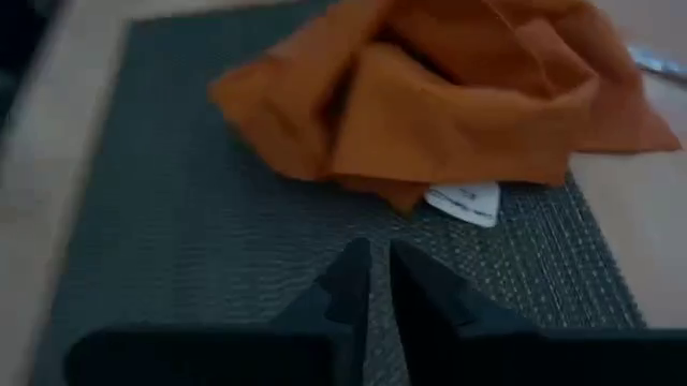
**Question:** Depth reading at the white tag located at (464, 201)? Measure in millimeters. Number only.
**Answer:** 227

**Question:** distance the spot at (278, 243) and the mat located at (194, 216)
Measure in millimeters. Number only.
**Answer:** 61

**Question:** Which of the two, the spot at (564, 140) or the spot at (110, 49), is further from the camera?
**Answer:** spot at (110, 49)

